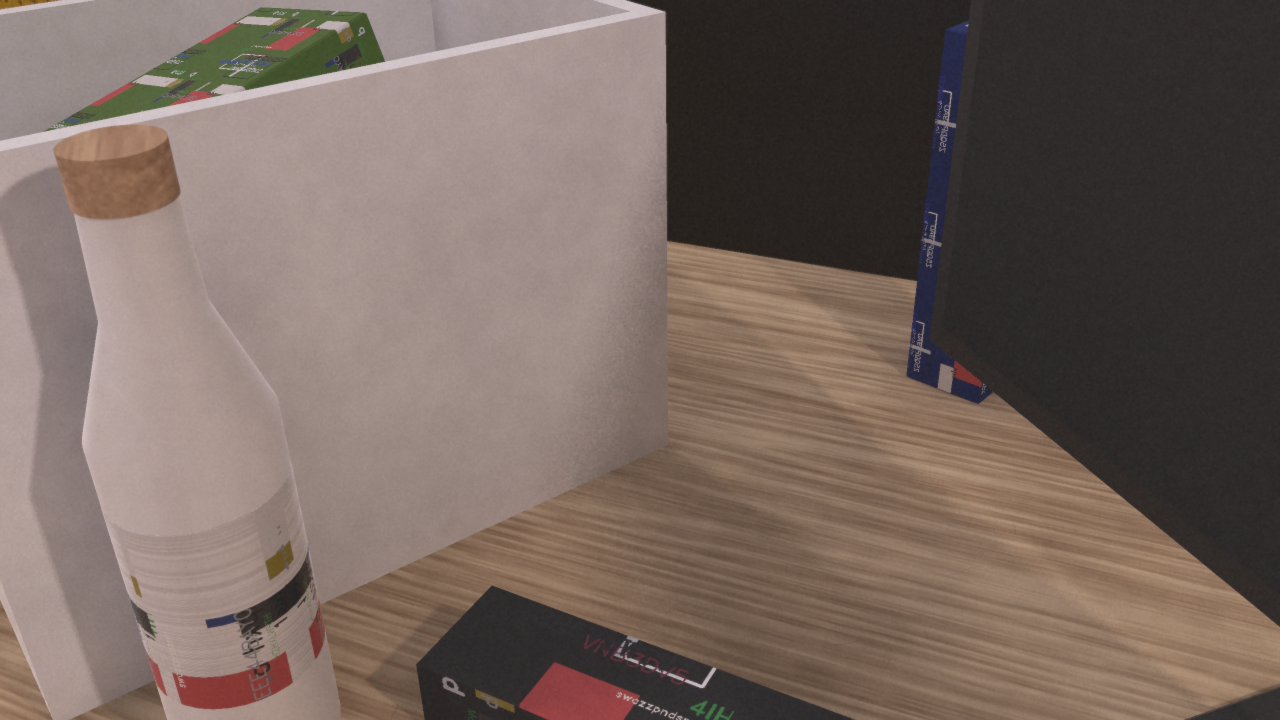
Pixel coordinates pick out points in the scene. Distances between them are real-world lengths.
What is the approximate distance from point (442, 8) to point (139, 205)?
1.090 ft

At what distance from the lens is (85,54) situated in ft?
1.754

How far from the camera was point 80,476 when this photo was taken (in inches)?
16.21

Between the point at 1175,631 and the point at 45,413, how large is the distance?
439 mm

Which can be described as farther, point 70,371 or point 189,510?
point 70,371

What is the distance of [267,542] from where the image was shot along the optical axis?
37.9 cm

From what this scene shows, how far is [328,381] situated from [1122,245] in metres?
0.299

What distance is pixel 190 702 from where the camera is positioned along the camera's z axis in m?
0.398

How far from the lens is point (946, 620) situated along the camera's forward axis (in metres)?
0.486

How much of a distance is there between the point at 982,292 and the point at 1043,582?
12.9 cm

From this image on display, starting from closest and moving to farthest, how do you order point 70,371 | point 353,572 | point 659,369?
point 70,371 → point 353,572 → point 659,369

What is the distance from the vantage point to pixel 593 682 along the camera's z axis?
41.3cm

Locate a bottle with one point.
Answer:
(190, 455)

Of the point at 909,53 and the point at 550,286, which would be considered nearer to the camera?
the point at 550,286

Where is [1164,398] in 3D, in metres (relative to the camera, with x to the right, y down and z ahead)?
(0.180, 0.013, 0.400)

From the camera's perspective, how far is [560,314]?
0.521m

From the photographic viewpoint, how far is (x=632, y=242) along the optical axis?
0.531m

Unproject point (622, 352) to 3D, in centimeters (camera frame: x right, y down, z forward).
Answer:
(-0.8, -0.4, 55.4)
